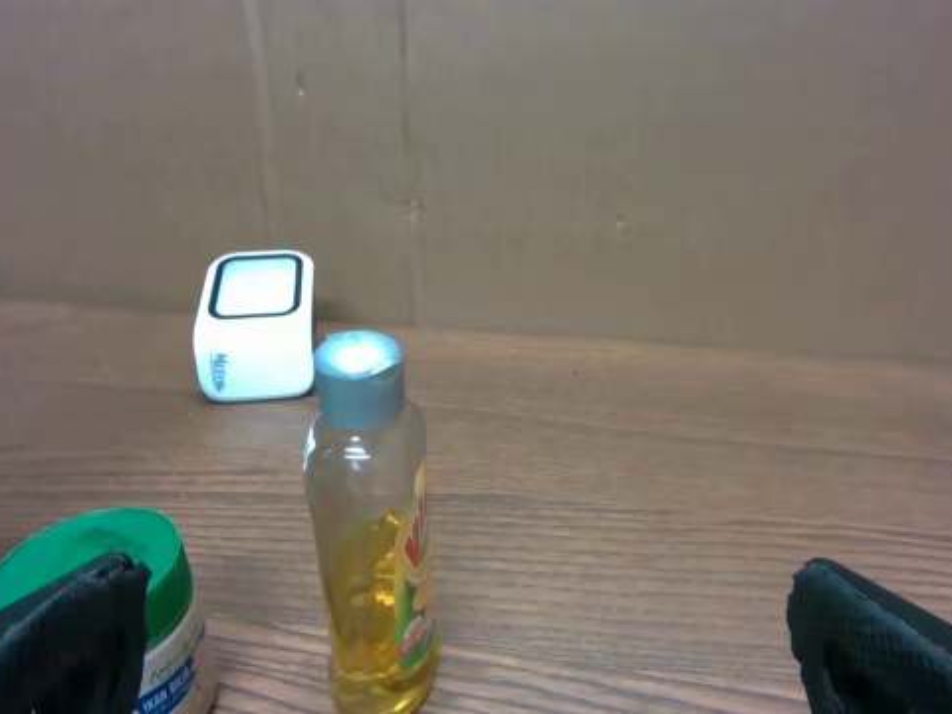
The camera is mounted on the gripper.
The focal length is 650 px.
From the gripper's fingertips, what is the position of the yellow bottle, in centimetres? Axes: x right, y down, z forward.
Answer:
(-4.2, -0.2, 13.1)
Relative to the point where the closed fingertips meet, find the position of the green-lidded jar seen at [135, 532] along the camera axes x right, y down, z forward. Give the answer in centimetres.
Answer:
(-13.8, 3.6, 15.8)
